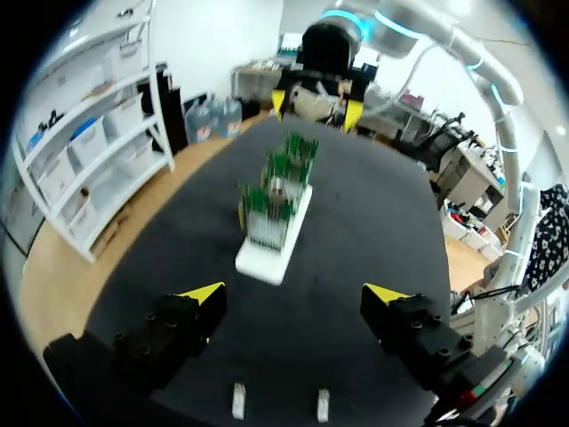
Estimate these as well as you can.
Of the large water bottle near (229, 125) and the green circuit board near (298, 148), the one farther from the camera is the large water bottle.
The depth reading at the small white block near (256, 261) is 11.7 in.
